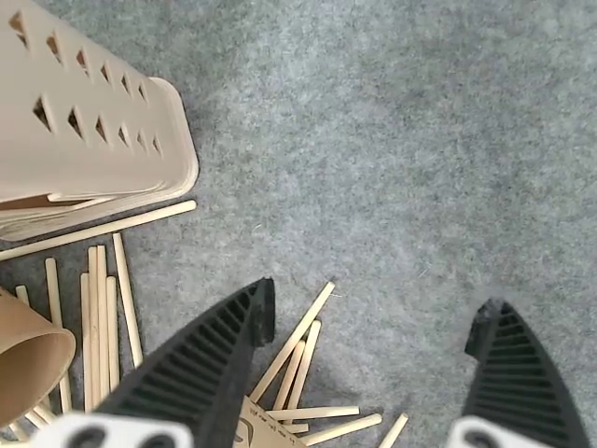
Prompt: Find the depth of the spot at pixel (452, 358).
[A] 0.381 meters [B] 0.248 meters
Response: B

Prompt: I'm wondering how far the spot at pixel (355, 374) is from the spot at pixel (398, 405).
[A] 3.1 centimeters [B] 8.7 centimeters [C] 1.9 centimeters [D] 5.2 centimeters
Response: A

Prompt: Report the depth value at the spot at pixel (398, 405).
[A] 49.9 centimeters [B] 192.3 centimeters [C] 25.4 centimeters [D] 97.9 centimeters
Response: C

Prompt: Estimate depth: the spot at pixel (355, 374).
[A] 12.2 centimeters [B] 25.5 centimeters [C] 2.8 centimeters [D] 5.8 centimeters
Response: B

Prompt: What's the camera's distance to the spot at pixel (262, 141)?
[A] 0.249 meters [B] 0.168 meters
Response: A

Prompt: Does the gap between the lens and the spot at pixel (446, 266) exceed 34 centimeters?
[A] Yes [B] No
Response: B

